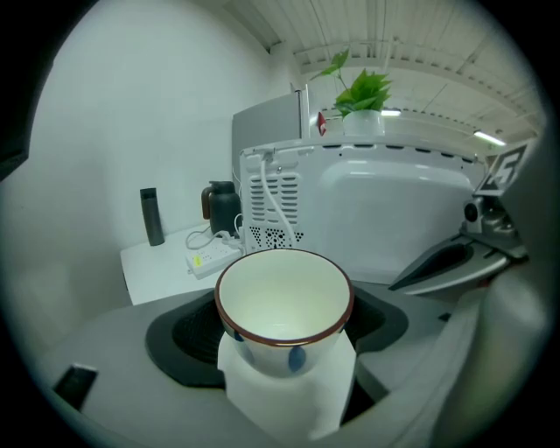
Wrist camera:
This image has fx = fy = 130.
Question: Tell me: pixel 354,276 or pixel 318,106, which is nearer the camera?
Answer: pixel 354,276

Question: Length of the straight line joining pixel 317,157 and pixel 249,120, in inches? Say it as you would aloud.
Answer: thirty-two inches

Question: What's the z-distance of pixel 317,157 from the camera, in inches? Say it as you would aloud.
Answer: seven inches

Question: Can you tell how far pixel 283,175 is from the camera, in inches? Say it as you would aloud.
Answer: eight inches

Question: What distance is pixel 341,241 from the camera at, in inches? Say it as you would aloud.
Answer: seven inches

